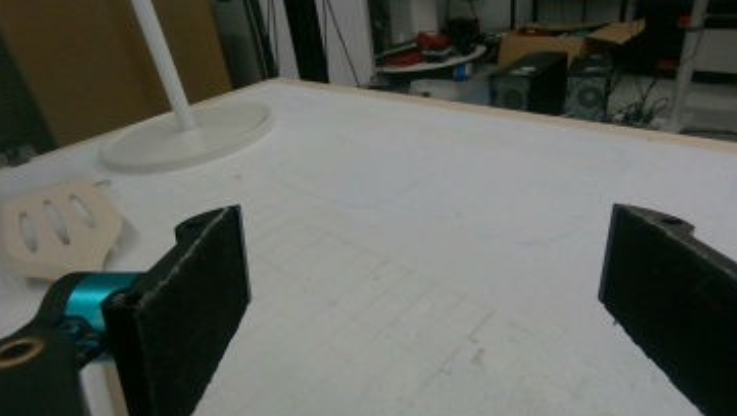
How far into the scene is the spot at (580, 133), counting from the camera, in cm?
41.5 centimetres
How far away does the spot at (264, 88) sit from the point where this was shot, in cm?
74.0 centimetres
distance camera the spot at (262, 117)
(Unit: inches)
21.9 inches
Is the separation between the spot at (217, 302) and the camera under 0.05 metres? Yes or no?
No
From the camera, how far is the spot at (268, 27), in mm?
1550 millimetres
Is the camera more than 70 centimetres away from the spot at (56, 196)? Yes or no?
No
